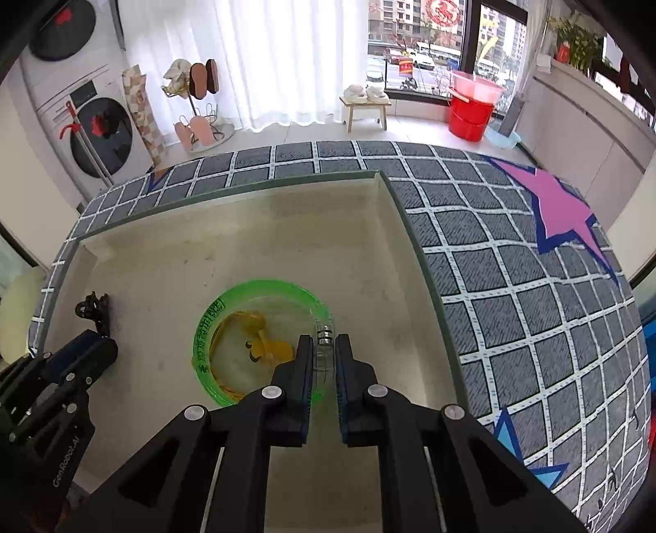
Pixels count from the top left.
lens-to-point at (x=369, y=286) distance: 15.2 centimeters.
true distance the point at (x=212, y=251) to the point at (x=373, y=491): 18.3 centimeters.
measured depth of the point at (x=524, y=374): 11.2 centimeters.
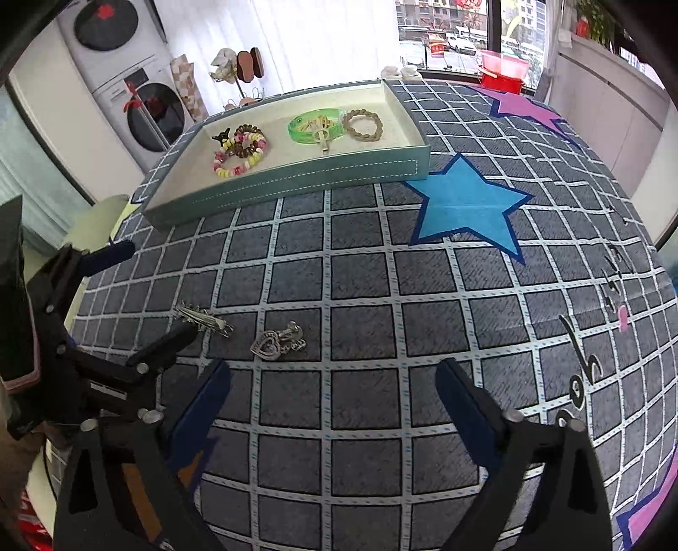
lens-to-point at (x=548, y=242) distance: 15.3 centimeters.
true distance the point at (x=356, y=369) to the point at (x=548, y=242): 18.1 centimeters.
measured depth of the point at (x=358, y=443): 12.1 centimeters.
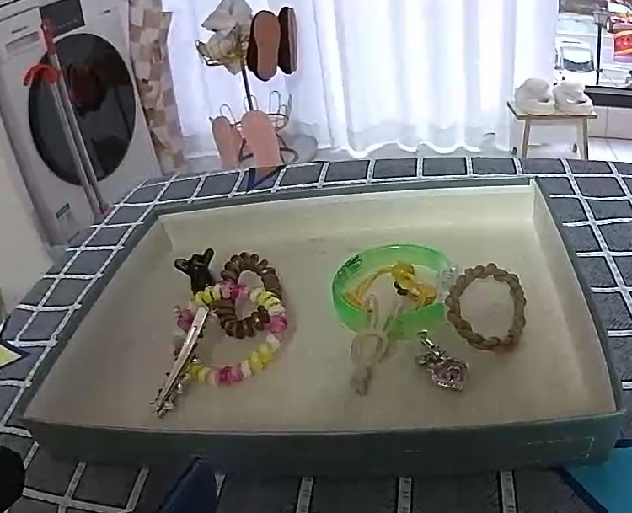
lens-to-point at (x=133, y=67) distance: 175.2 centimeters.
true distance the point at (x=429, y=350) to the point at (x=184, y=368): 13.2 centimeters.
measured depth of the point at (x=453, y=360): 24.4 centimeters.
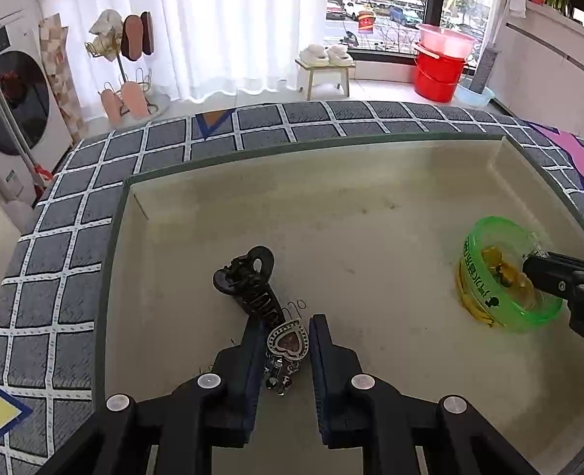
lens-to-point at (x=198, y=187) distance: 16.9 centimeters.
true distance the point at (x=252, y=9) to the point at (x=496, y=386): 168.5 centimeters.
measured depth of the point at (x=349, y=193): 18.9 centimeters.
